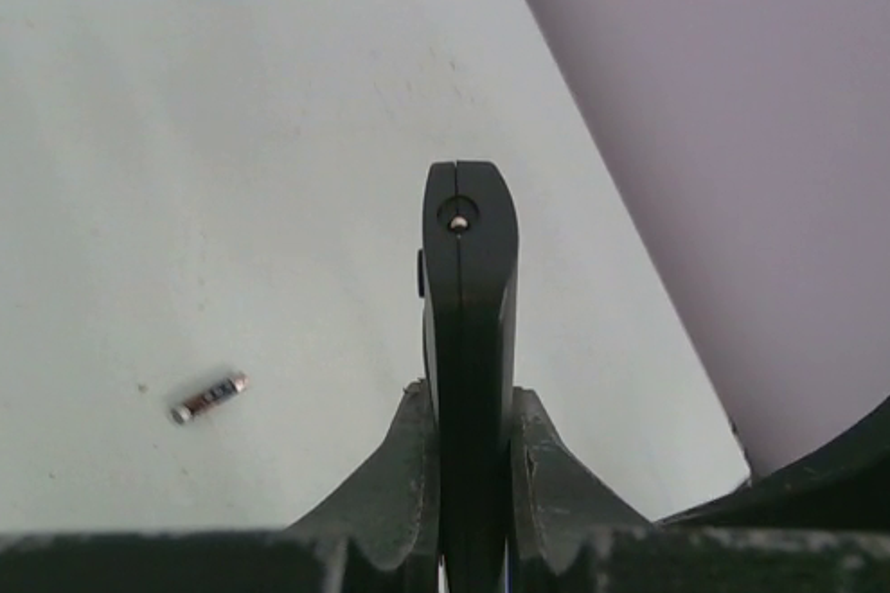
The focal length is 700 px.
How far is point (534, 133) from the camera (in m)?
0.682
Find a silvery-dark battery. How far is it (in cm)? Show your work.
Pixel: (234, 383)
Opposite edges: (173, 418), (246, 377)
Size in pixels = √((246 - 173)² + (418 - 377)²) = 84 px
Physical size ≈ 4.3 cm
Distance from the camera = focal length · physical size / size in pixels = 700 · 4.3 / 84 = 35.8 cm
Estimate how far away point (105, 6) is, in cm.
42.3
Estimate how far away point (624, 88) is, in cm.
78.7
